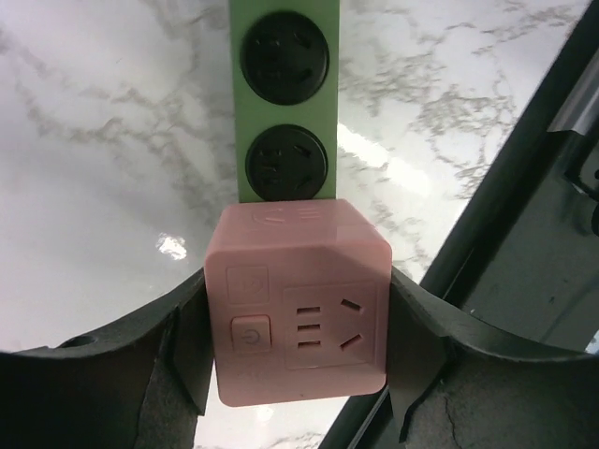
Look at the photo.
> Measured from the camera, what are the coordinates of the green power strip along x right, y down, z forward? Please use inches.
(-0.3, -2.0, 6.1)
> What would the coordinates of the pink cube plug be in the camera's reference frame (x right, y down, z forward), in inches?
(-0.1, 1.0, 4.5)
